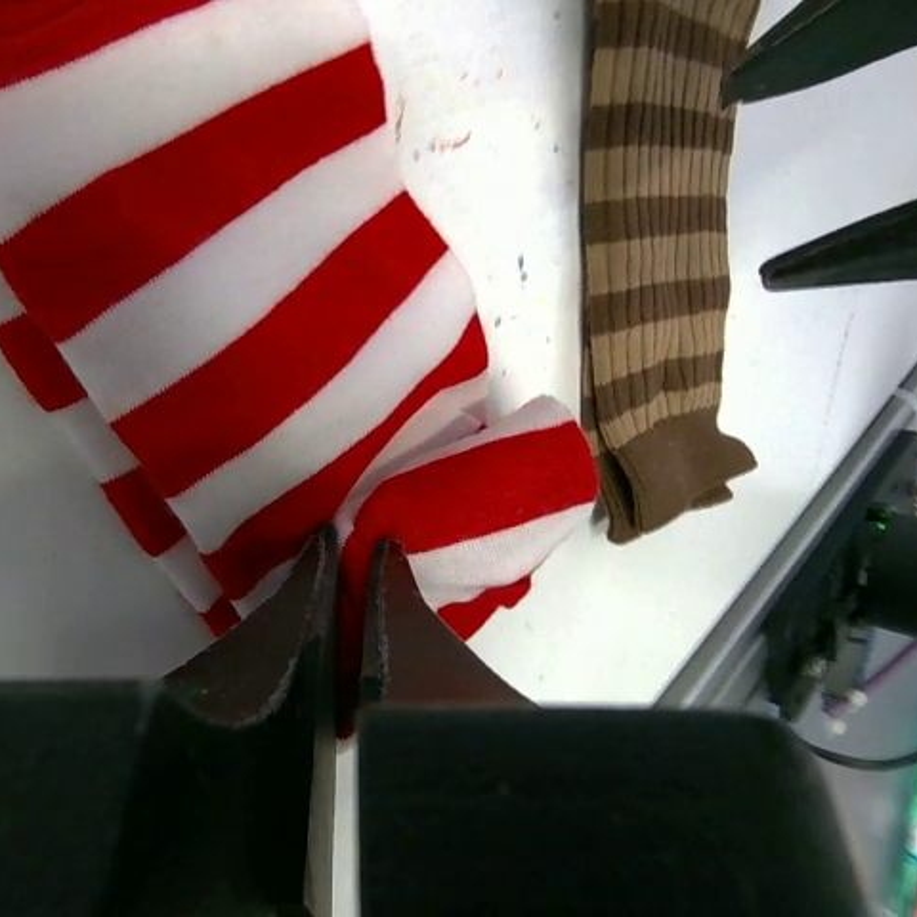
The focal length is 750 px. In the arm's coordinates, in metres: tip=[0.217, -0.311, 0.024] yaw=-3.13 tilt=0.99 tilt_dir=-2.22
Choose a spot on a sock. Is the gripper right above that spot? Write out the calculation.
Sock: at (170, 172)
Going straight down, the gripper lands at: (314, 537)
Offset right in the picture ≈ -0.036 m
Offset up in the picture ≈ 0.066 m
Picture right, in the arm's axes = (cos(yaw), sin(yaw)) = (cos(-3.13), sin(-3.13)) = (-1.000, -0.012)
Picture up, in the arm's axes = (-sin(yaw), cos(yaw)) = (0.012, -1.000)
Move = offset right × picture right + offset up × picture up = -0.036 × (-1.000, -0.012) + 0.066 × (0.012, -1.000) = (0.037, -0.066) m
Goal = tip + move = (0.217, -0.311) + (0.037, -0.066) = (0.254, -0.377) m
Length of the move = √(0.037² + (-0.066)²) = 0.076 m
Lined up (within 0.02 m)? 0.076 ≥ 0.02, so no
